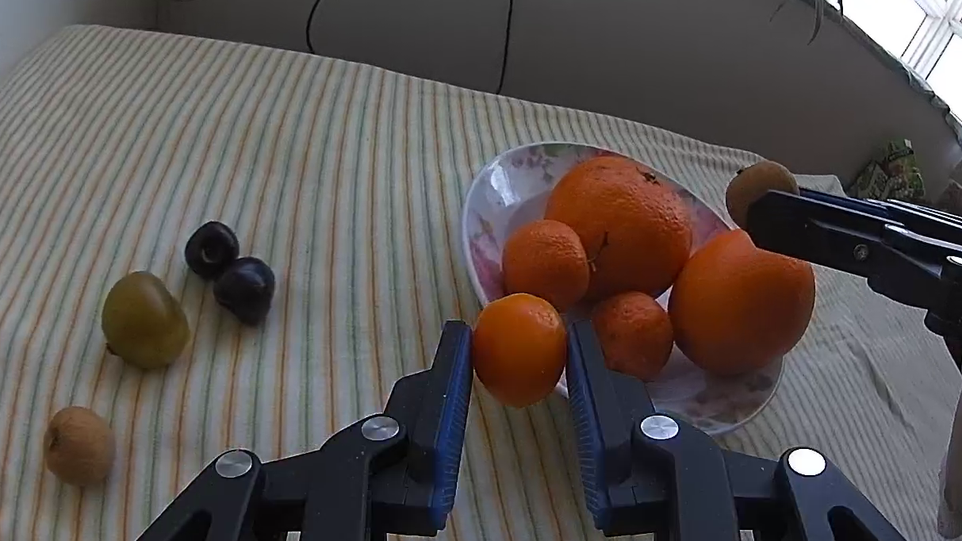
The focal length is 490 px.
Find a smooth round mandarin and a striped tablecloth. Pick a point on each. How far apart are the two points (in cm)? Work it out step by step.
Smooth round mandarin: pixel (519, 347), depth ≈ 10.8 cm
Striped tablecloth: pixel (339, 159), depth ≈ 24.3 cm
Offset in the image plane ≈ 11.1 cm
Depth offset = 24.3 − 10.8 = 13.5 cm
Straight-line distance = √(offset in the image plane² + depth offset²) = √(11.1² + 13.5²) = 17.5 cm
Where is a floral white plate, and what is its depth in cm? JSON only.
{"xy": [486, 207], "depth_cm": 21.8}
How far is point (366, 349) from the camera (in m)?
0.176
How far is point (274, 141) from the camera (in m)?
0.237
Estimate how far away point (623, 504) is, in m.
0.065
